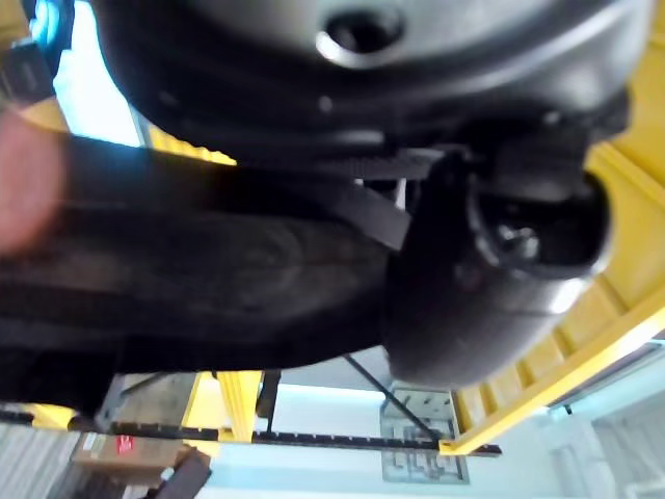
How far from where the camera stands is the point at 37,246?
0.108m

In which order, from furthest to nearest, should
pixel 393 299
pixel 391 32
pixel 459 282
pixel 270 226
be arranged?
pixel 270 226 → pixel 393 299 → pixel 459 282 → pixel 391 32

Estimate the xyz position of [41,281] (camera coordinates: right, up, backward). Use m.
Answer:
(-0.115, -0.005, -0.116)

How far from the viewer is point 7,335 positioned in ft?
0.413

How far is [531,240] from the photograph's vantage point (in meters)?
0.059

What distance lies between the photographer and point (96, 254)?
11.5 centimetres

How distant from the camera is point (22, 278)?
4.52 inches

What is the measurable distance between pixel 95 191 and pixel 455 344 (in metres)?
0.112

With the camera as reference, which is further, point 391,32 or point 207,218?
point 207,218

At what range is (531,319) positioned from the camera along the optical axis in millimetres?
62

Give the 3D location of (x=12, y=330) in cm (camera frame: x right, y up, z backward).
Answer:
(-13.7, -2.6, -12.5)

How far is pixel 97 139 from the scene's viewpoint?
98mm

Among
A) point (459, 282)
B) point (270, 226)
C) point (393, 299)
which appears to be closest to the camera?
point (459, 282)

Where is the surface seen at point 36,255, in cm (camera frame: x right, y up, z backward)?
(-11.1, 0.4, -11.0)

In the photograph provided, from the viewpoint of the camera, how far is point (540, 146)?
0.177ft

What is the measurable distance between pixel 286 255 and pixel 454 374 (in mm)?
76

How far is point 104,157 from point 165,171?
0.67 inches

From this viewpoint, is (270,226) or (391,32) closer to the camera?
(391,32)

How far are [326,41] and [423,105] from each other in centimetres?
1.6

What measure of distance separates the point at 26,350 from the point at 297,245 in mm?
128

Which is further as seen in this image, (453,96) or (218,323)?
(218,323)

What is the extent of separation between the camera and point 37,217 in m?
0.102

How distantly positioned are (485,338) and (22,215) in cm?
14.7
